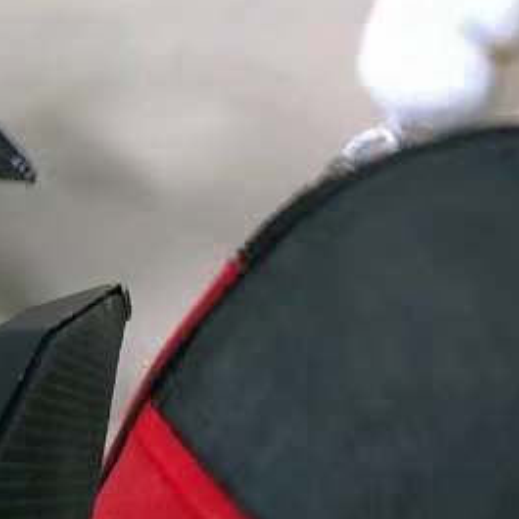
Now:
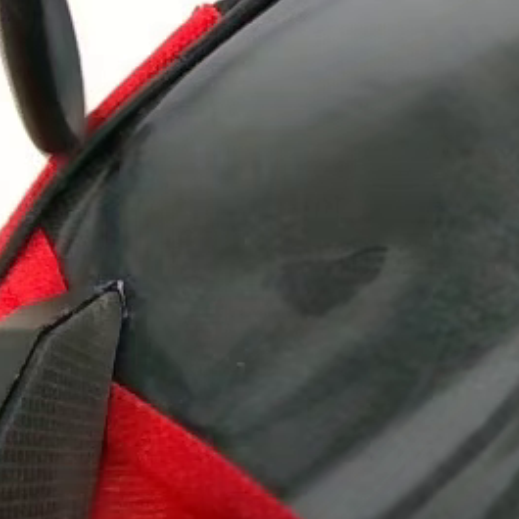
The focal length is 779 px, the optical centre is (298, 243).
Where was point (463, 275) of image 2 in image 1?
[336, 462]
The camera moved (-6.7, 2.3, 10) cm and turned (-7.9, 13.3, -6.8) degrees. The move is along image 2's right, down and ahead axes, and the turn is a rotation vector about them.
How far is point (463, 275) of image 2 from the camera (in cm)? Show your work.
Same point in image 1: (336, 462)
Lens distortion: small
With the camera's turn undone = (336, 462) rotated by (7.9, -13.3, 6.8) degrees = (135, 345)
Disparity in x = 135 - 463 = -328 px
Pixels from centre = 135 - 298 = -163 px
Depth = (focal length * move right - pixels from centre * move ahead) / disparity = (779 * (-6.7) - (-163) * 10) / (-328) = (-5219.3 - (-1630)) / (-328) = -3589.3 / (-328) = 10.9 cm
